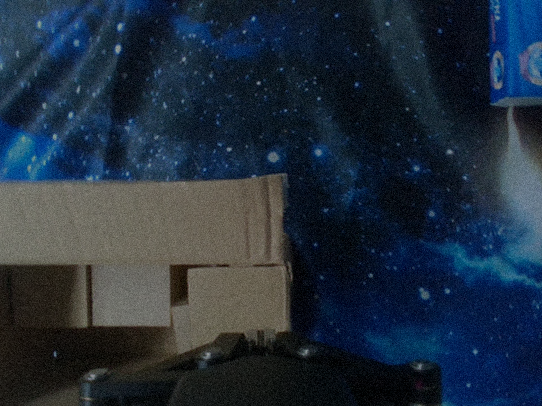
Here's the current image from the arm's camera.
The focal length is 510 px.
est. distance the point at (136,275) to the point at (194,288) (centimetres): 10
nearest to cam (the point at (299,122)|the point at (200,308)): point at (200,308)
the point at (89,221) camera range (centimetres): 28
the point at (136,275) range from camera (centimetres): 38
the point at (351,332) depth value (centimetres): 44
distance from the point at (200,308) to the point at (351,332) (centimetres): 19
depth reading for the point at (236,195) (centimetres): 27
